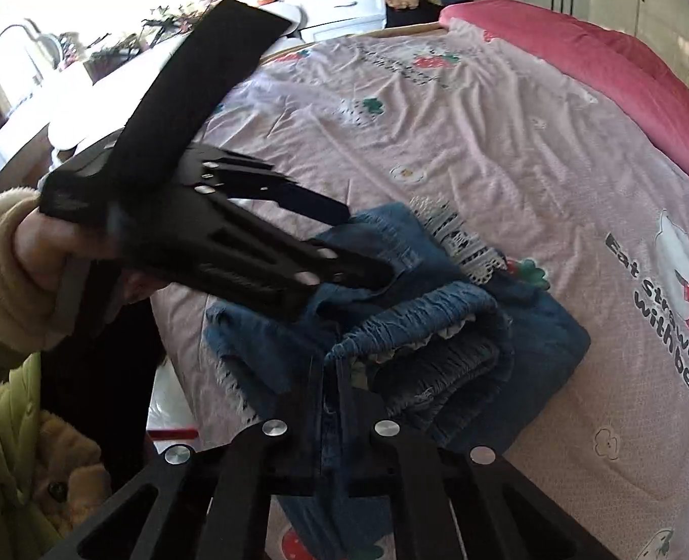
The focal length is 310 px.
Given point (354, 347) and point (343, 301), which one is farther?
point (343, 301)

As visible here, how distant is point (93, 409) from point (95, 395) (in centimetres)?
1.8

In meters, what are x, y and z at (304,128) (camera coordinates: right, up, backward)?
(-0.050, 0.200, -0.372)

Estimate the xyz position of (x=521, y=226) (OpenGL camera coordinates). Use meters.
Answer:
(0.166, 0.051, -0.253)

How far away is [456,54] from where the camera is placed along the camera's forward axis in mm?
508

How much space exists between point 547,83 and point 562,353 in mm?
552

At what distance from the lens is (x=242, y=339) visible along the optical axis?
0.600ft

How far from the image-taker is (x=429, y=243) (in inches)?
7.48

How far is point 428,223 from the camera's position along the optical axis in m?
0.21

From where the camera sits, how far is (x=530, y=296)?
0.611 feet

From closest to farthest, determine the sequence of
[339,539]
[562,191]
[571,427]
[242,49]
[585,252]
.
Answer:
[242,49], [339,539], [571,427], [585,252], [562,191]

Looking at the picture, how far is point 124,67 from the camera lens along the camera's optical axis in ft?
2.54

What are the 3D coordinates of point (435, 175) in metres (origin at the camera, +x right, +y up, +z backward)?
(0.095, 0.109, -0.300)

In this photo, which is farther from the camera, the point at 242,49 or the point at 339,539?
the point at 339,539

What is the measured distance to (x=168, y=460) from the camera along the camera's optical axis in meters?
0.06

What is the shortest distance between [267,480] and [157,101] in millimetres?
120

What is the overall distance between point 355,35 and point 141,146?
2.531 ft

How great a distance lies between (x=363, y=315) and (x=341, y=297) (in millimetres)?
18

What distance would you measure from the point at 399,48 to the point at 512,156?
0.44 m

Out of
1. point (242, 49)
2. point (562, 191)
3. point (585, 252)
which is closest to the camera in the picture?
point (242, 49)

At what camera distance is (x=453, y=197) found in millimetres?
282

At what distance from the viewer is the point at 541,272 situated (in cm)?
22.7

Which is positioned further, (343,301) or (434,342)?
(343,301)
